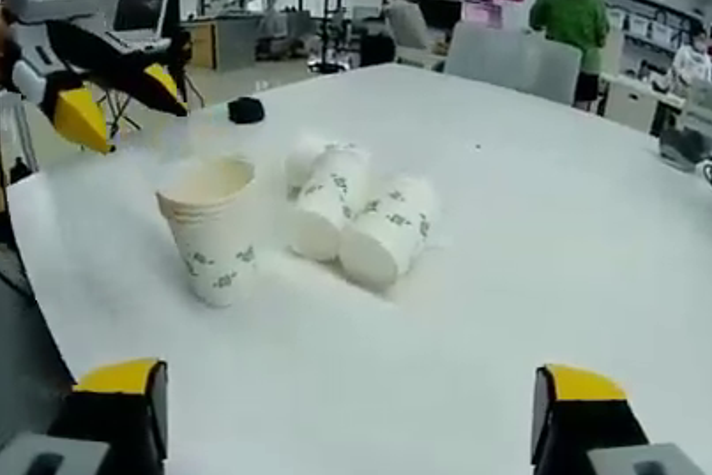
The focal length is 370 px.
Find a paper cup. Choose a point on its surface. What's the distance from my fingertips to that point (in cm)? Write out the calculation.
Where the fingertips would meet: pixel (377, 341), depth ~ 12.8 cm
Paper cup: pixel (378, 246), depth ~ 26.6 cm
Ahead = object depth - fingertip depth = 26.6 - 12.8 = 13.8 cm
Right of the fingertips ~ 1.2 cm
Down from the fingertips ~ -1.4 cm
Straight-line distance = sqrt(ahead**2 + right**2 + down**2) = sqrt(13.8**2 + 1.2**2 + (-1.4)**2) = 13.9 cm
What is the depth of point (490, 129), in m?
0.676
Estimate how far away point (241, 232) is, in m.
0.239
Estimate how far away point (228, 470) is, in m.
0.151
